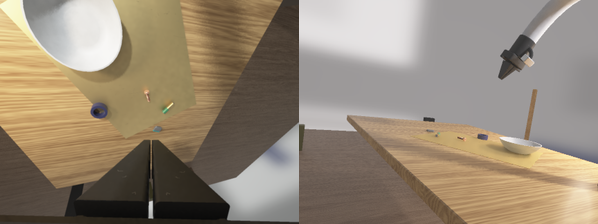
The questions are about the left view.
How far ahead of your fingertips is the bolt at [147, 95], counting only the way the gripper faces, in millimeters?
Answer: 269
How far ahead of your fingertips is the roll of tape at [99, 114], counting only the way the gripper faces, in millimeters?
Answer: 252
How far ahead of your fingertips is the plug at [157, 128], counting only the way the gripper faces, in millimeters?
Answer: 344
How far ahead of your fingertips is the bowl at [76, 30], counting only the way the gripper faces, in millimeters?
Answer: 178
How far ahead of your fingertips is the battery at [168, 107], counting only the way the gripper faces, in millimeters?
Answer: 309
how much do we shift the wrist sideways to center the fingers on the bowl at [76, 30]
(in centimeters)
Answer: left by 15.6
